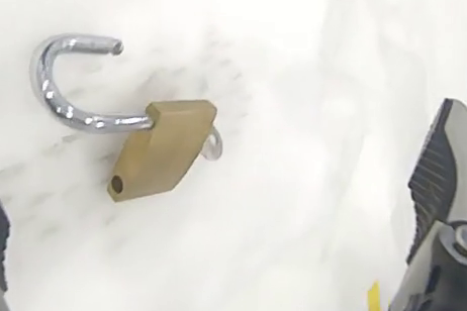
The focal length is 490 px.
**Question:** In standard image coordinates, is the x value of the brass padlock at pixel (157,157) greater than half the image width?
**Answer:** no

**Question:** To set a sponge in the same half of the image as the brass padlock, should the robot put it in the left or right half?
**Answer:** left

